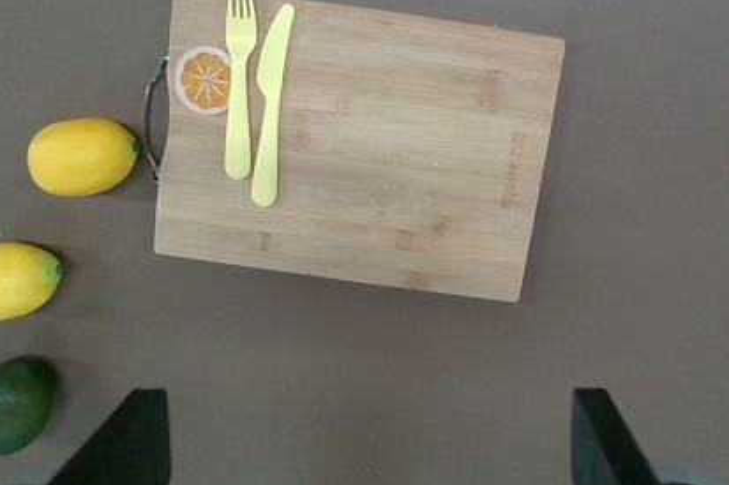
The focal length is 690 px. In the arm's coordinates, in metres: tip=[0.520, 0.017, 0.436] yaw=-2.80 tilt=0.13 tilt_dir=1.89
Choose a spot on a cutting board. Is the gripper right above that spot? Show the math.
Cutting board: at (415, 119)
Spot straight below the gripper: (404, 110)
Error right in the image ≈ 0.009 m
Error up in the image ≈ -0.007 m
Image right, in the arm's axes = (cos(yaw), sin(yaw)) = (cos(-2.80), sin(-2.80)) = (-0.942, -0.335)
Image up, in the arm's axes = (-sin(yaw), cos(yaw)) = (0.335, -0.942)
Move = error right × image right + error up × image up = 0.009 × (-0.942, -0.335) + (-0.007) × (0.335, -0.942) = (-0.011, 0.004) m
New position = tip + move = (0.520, 0.017) + (-0.011, 0.004) = (0.509, 0.021) m
Distance to move = √((-0.011)² + 0.004²) = 0.012 m
Lined up (within 0.02 m)? 0.012 < 0.02, so yes
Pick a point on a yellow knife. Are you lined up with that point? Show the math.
Yellow knife: at (270, 71)
Spot straight below the gripper: (404, 110)
Error right in the image ≈ -0.112 m
Error up in the image ≈ 0.035 m
Image right, in the arm's axes = (cos(yaw), sin(yaw)) = (cos(-2.80), sin(-2.80)) = (-0.942, -0.335)
Image up, in the arm's axes = (-sin(yaw), cos(yaw)) = (0.335, -0.942)
Move = error right × image right + error up × image up = -0.112 × (-0.942, -0.335) + 0.035 × (0.335, -0.942) = (0.117, 0.005) m
New position = tip + move = (0.520, 0.017) + (0.117, 0.005) = (0.637, 0.022) m
Distance to move = √(0.117² + 0.005²) = 0.117 m
Lined up (within 0.02 m)? 0.117 ≥ 0.02, so no
